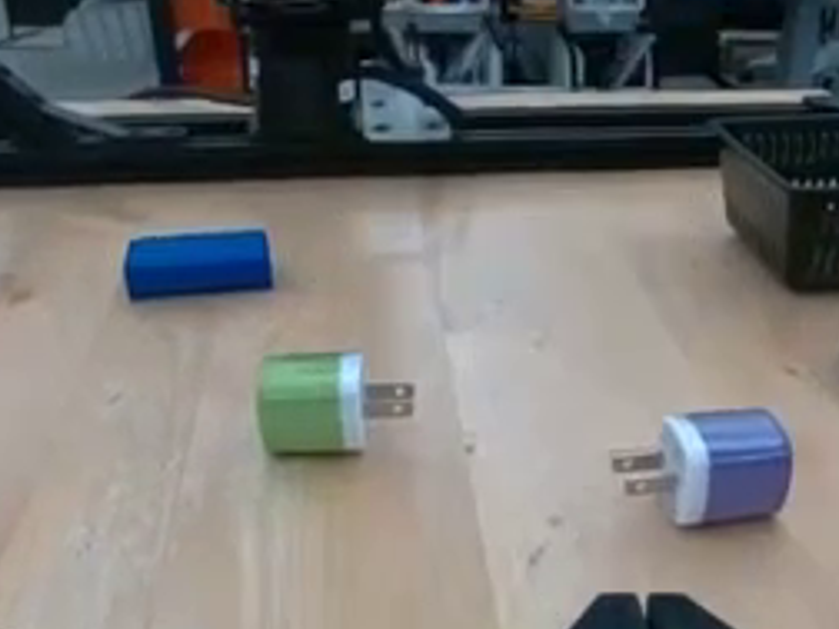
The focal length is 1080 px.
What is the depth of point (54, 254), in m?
0.519
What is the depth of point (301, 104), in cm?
60.2
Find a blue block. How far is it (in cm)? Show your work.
Position in the image: (178, 264)
Edge pixels: (124, 269), (266, 257)
Size in the image = sqrt((266 - 124)**2 + (269 - 257)**2) = 143 px
Real size ~ 6.1 cm
Depth = focal length * real size / size in the image = 1080 * 6.1 / 143 = 46.1 cm
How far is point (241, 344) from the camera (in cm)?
44.0
